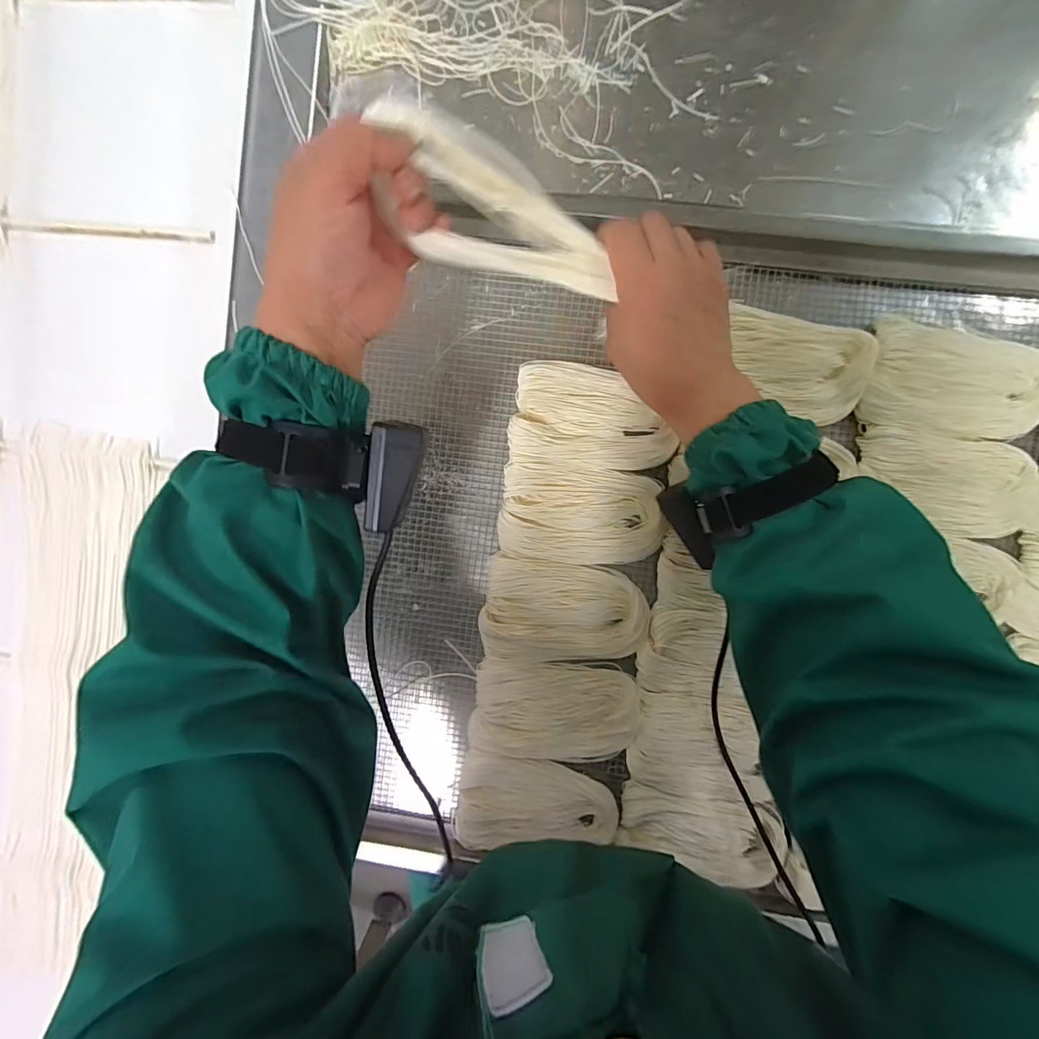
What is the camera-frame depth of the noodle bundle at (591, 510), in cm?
40.4
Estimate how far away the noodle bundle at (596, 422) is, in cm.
39.8
